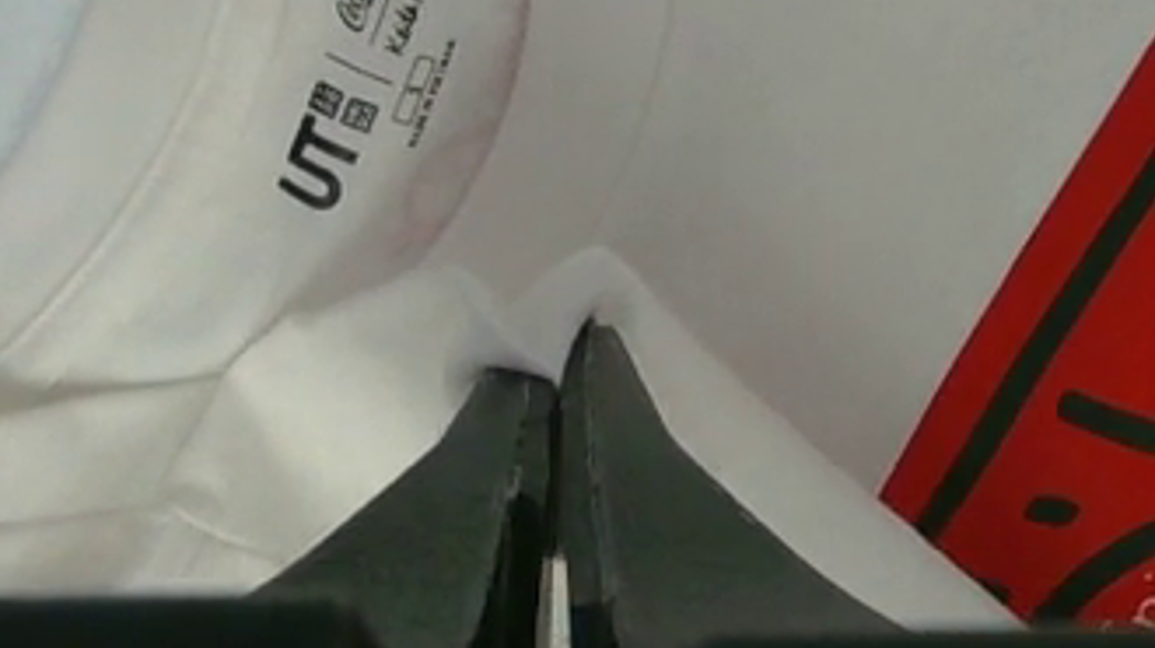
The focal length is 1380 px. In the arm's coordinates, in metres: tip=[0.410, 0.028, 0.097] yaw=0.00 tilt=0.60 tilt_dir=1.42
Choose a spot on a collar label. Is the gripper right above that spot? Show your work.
Collar label: at (362, 64)
Spot straight below the gripper: (513, 164)
Offset right in the image ≈ -0.024 m
Offset up in the image ≈ 0.017 m
Image right, in the arm's axes = (cos(yaw), sin(yaw)) = (cos(0.00), sin(0.00)) = (1.000, 0.000)
Image up, in the arm's axes = (-sin(yaw), cos(yaw)) = (0.000, 1.000)
Move = offset right × image right + offset up × image up = -0.024 × (1.000, 0.000) + 0.017 × (0.000, 1.000) = (-0.024, 0.017) m
Target = tip + move = (0.410, 0.028) + (-0.024, 0.017) = (0.386, 0.045) m
Distance to move = √((-0.024)² + 0.017²) = 0.029 m
Lined up (within 0.02 m)? 0.029 ≥ 0.02, so no
